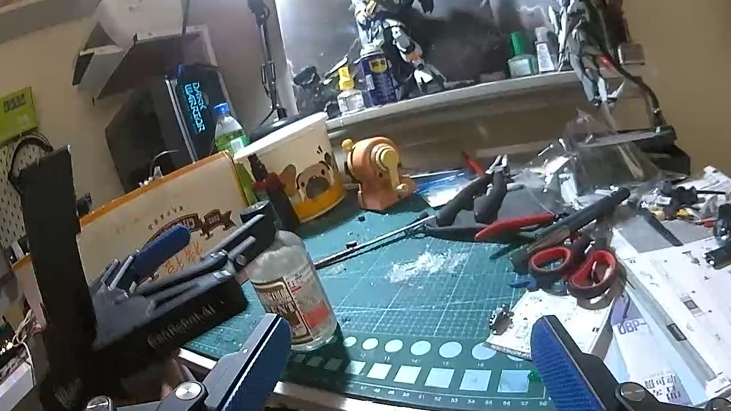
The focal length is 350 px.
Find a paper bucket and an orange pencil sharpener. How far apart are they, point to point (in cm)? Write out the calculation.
Paper bucket: at (300, 176), depth ≈ 52.4 cm
Orange pencil sharpener: at (380, 176), depth ≈ 49.4 cm
Offset across the image ≈ 12.7 cm
Depth offset = 52.4 - 49.4 = 3.0 cm
Straight-line distance = sqrt(offset across the image^2 + depth offset^2) = sqrt(12.7^2 + 3.0^2) = 13.0 cm
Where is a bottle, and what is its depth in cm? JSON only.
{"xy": [292, 294], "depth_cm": 23.4}
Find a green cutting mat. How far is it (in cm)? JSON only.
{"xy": [412, 291], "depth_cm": 29.6}
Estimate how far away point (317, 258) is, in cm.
41.6
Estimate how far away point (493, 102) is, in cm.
58.0
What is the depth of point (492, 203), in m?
0.379
